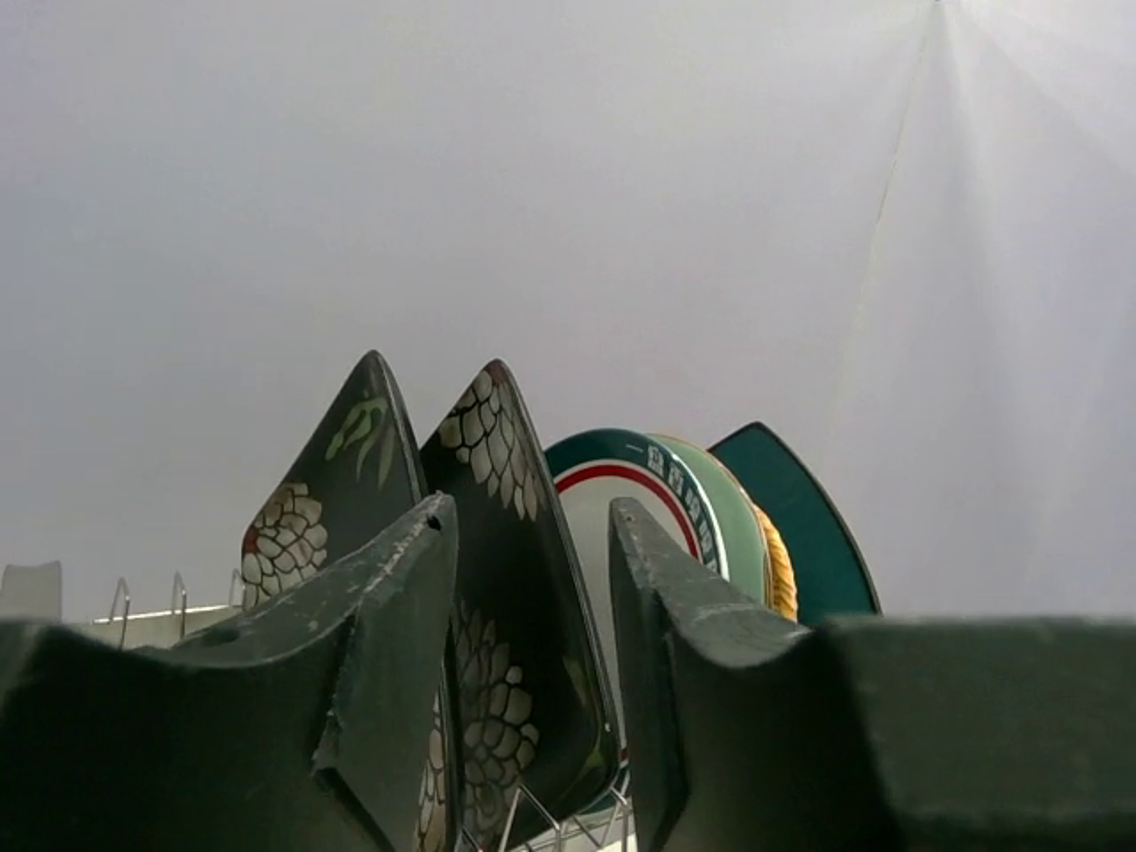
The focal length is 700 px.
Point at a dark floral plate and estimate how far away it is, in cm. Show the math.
Pixel: (535, 696)
Opposite edges: (492, 363), (543, 807)
Size in the image = √((543 - 492)² + (807 - 363)²) = 447 px
Actual size ≈ 18.4 cm
Distance = focal length × actual size / size in the image = 700 × 18.4 / 447 = 28.8 cm
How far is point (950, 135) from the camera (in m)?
0.733
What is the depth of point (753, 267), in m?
0.701
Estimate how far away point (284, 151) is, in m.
0.441
